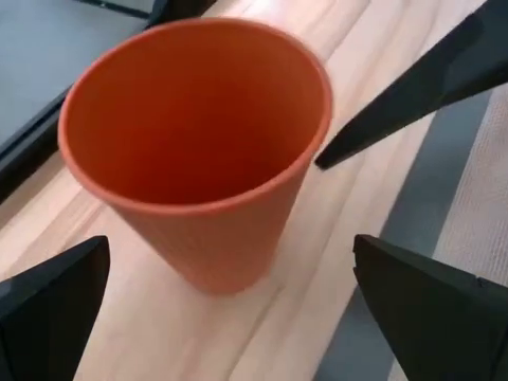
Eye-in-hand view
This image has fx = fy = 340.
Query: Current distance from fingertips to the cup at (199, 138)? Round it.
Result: Something like 7 cm.
